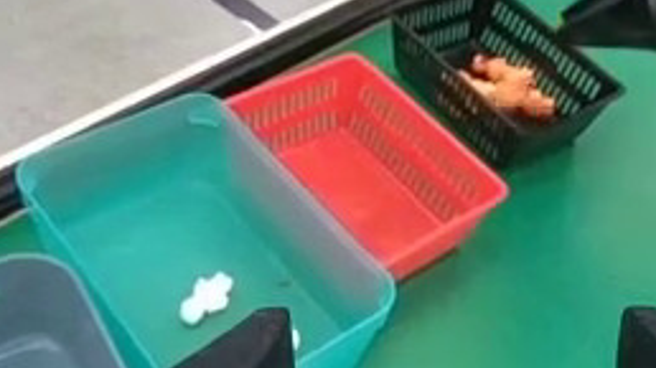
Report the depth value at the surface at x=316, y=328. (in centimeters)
I'd estimate 47.2 cm.
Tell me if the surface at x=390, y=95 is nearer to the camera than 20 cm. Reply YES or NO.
NO
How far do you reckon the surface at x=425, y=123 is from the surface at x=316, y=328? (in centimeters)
~15.1 cm
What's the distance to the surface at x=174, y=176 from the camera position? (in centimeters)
The camera is 52.4 cm from the surface at x=174, y=176.
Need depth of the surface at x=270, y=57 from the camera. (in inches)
Estimated at 24.2 in.
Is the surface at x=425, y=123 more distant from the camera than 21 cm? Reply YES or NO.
YES
